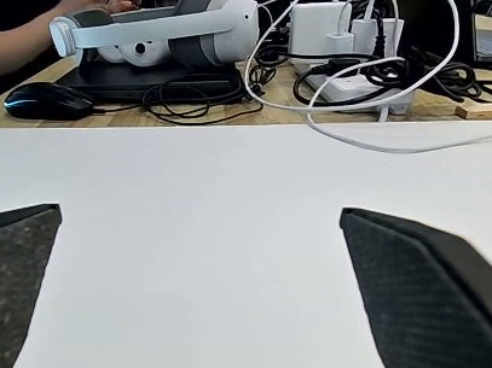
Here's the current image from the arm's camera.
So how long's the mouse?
11.7 centimeters
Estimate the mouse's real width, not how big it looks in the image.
5.0 centimeters
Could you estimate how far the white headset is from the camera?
50.5 centimeters
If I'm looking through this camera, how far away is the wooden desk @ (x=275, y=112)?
46.3 centimeters
